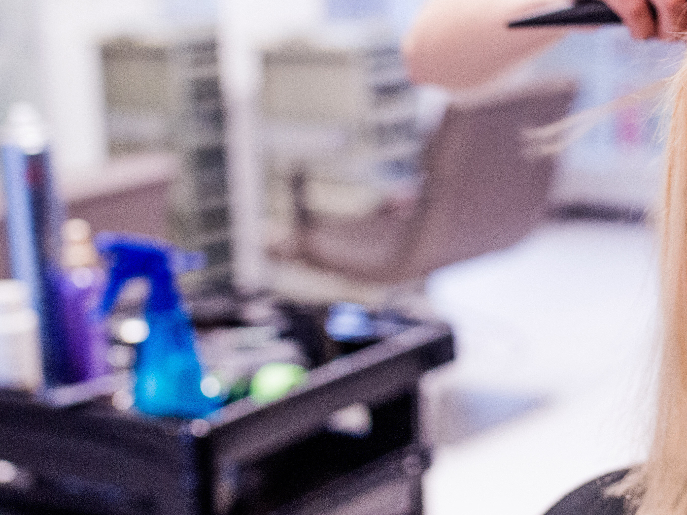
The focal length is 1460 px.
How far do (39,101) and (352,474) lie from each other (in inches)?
96.2

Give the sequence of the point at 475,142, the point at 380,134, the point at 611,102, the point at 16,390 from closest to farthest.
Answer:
1. the point at 611,102
2. the point at 16,390
3. the point at 475,142
4. the point at 380,134

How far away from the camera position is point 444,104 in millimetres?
3777

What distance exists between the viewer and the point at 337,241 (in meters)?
3.56

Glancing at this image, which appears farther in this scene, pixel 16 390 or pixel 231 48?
pixel 231 48

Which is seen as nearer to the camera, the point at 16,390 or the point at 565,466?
the point at 565,466

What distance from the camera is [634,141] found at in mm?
4350

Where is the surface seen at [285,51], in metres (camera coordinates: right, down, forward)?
(-0.15, -0.56, 4.00)

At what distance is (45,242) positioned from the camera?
5.46 feet

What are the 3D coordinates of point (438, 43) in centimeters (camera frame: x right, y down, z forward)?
(6, -15, 99)

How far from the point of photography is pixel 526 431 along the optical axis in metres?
2.26

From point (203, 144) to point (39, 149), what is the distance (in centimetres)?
244

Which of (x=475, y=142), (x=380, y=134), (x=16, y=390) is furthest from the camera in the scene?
(x=380, y=134)

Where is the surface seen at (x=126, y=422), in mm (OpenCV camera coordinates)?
(-214, 166, 1508)

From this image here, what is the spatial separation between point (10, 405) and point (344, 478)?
366 millimetres

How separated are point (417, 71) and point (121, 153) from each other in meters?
3.00

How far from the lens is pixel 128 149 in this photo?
398 centimetres

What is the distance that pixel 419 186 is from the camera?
4.00 metres

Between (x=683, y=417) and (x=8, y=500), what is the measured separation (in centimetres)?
92

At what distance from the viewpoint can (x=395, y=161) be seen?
408 cm

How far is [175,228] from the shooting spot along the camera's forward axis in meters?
3.99

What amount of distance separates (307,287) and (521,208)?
804mm

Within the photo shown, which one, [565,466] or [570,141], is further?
[565,466]
